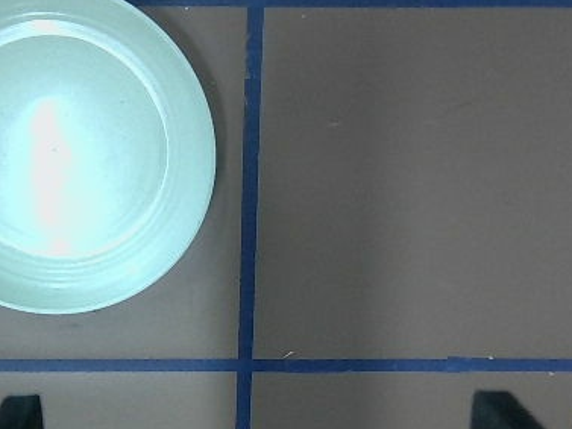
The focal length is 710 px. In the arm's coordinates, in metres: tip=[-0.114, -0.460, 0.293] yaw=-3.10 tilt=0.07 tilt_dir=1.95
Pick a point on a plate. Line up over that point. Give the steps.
Plate: pixel (46, 143)
Where the gripper would land: (222, 172)
Error right in the image ≈ -0.107 m
Error up in the image ≈ 0.021 m
Image right, in the arm's axes = (cos(yaw), sin(yaw)) = (cos(-3.10), sin(-3.10)) = (-0.999, -0.042)
Image up, in the arm's axes = (-sin(yaw), cos(yaw)) = (0.042, -0.999)
Move = error right × image right + error up × image up = -0.107 × (-0.999, -0.042) + 0.021 × (0.042, -0.999) = (0.108, -0.016) m
New position = tip + move = (-0.114, -0.460) + (0.108, -0.016) = (-0.006, -0.476) m
Distance to move = √(0.108² + (-0.016)²) = 0.109 m
Lined up before the move (within 0.02 m)? 0.109 ≥ 0.02, so no
